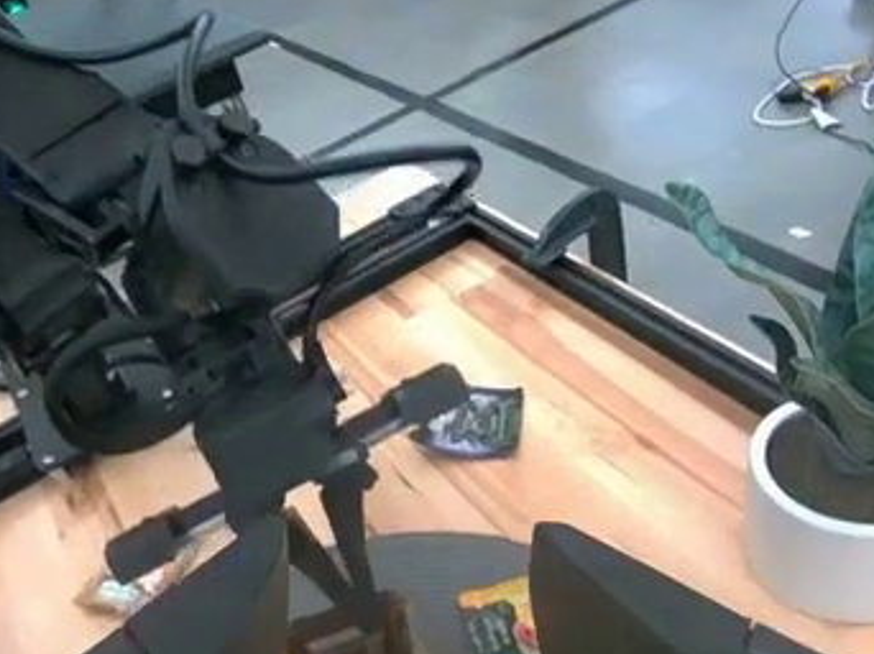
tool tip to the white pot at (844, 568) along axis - 9.6 inches
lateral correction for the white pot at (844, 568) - Right
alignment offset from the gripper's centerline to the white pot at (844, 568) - Right: 8.9 inches and down: 5.8 inches
